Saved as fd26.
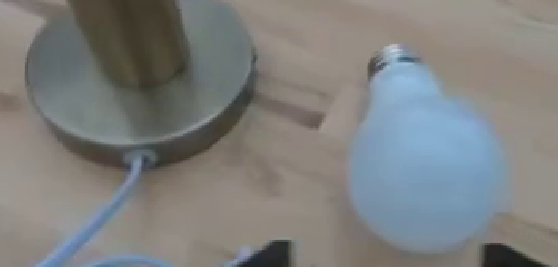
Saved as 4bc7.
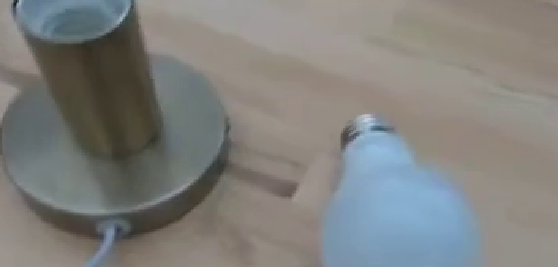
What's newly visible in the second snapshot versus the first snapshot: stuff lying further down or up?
Up.
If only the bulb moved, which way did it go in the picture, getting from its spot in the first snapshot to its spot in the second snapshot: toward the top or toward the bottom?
Toward the bottom.
